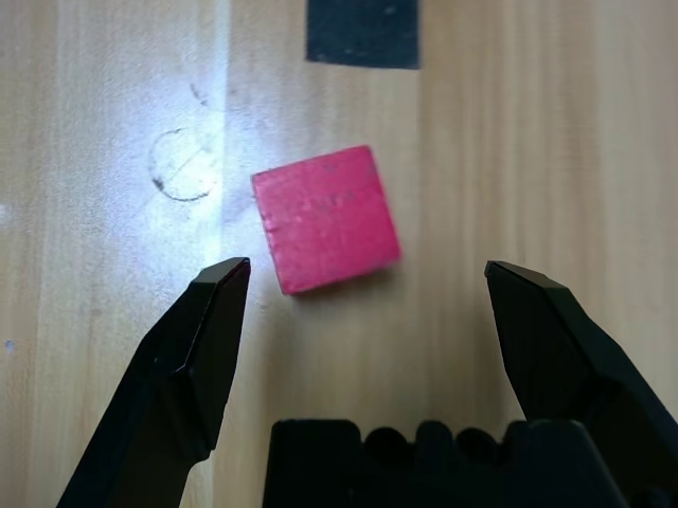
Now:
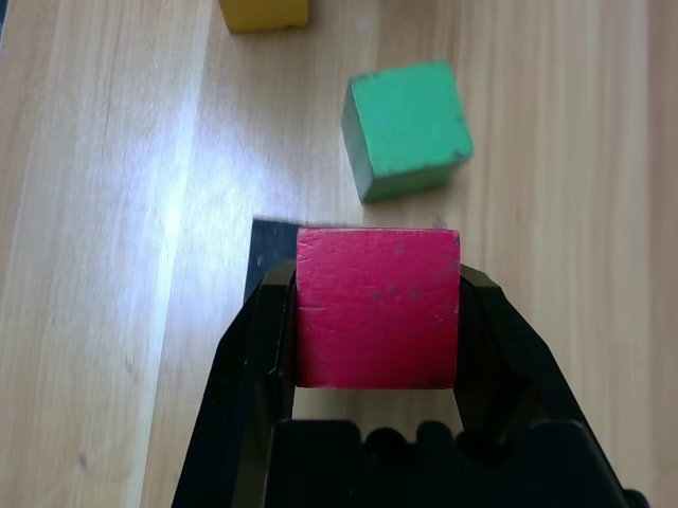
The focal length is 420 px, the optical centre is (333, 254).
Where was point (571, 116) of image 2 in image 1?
out of view
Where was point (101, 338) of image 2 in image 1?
[161, 76]
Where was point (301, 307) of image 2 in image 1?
moved
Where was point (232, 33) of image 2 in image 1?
out of view
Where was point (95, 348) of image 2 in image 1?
[157, 87]
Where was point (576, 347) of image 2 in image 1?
[645, 74]
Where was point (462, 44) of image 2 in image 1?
out of view
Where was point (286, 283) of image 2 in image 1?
on the gripper
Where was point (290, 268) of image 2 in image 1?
on the gripper
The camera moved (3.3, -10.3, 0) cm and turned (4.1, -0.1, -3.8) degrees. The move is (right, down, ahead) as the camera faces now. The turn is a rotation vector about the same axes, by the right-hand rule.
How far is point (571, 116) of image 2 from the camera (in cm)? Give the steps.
In image 1: out of view, so can't triangulate
Depth ≈ 20.9 cm
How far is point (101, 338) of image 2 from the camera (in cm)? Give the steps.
In image 1: (161, 76)
Lens distortion: small
Corrected for the turn = (161, 76) rotated by (-4.1, 0.1, 3.8) degrees = (177, 100)
Parallax in y = 100 − 338 = -238 px
Pixels from centre = 100 − 254 = -154 px
Depth = (focal length × move down − pixels from centre × move ahead) / parallax = (420 × (-10.3) − (-154) × 0) / (-238) = (-4326 − 0) / (-238) = -4326 / (-238) = 18.2 cm
